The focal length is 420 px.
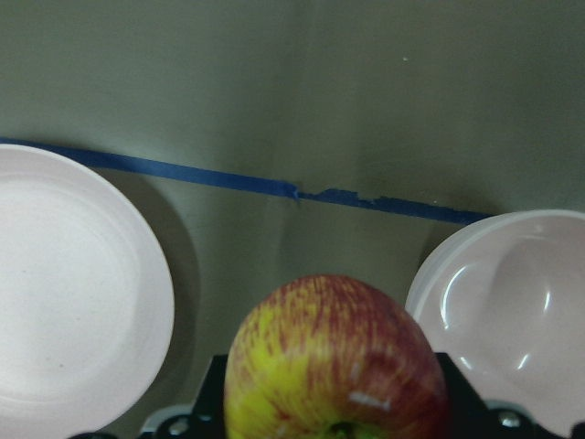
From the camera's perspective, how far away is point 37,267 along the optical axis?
0.283 m

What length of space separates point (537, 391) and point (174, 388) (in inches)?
10.06

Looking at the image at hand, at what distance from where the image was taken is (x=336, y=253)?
295mm

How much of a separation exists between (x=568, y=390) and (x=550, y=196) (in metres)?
0.132

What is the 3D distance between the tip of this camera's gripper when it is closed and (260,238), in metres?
0.143

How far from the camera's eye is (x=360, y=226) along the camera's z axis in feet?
0.959

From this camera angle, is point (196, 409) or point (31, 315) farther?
point (31, 315)

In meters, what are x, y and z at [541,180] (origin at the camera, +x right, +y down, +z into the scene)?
(0.170, -0.026, 0.292)

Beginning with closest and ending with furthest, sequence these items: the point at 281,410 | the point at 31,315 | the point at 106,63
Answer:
1. the point at 281,410
2. the point at 106,63
3. the point at 31,315

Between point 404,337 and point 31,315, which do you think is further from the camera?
point 31,315

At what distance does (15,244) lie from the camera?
0.279 metres

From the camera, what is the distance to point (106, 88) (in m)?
0.270

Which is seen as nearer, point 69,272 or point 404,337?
point 404,337

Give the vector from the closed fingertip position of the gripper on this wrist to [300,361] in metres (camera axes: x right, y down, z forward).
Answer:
(-0.011, -0.023, -0.055)

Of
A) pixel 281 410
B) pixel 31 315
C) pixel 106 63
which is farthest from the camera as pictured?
pixel 31 315

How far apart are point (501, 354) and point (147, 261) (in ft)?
0.850

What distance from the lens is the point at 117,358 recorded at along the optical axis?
11.51 inches

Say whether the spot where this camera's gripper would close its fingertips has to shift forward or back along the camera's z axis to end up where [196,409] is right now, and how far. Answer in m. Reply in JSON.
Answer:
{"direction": "back", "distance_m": 0.043}

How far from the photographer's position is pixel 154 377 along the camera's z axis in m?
0.276

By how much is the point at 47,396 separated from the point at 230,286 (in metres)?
0.150

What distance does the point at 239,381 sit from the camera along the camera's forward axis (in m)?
0.112

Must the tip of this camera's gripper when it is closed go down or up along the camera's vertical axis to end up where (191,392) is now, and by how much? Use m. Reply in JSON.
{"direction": "down", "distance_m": 0.069}

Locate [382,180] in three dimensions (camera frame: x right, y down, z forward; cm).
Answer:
(5.8, -2.6, 28.7)

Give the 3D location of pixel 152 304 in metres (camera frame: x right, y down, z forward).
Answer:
(-0.096, 0.057, 0.280)

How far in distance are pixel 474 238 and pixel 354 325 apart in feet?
0.469

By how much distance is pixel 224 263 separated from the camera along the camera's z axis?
0.293 metres

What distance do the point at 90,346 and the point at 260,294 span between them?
0.406 ft
